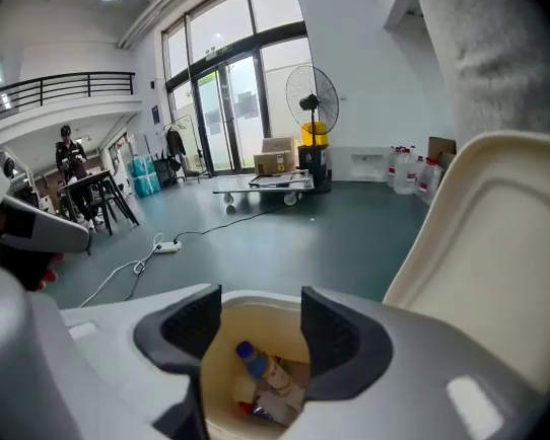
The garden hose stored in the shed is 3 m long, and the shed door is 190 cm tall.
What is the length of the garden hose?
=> 3 m
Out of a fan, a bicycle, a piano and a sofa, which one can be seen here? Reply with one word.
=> Fan
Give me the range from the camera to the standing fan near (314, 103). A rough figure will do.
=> 1.4 m
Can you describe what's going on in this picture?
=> A gripper is held over an open bin with a bottle and other items inside, in a large room with a fan, a wheeled cart and tall windows.
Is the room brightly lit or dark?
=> It is brightly lit, with daylight coming through the tall windows and glass doors.
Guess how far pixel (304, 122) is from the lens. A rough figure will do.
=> 2.4 m
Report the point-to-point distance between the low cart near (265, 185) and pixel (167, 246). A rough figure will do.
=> 1.1 m
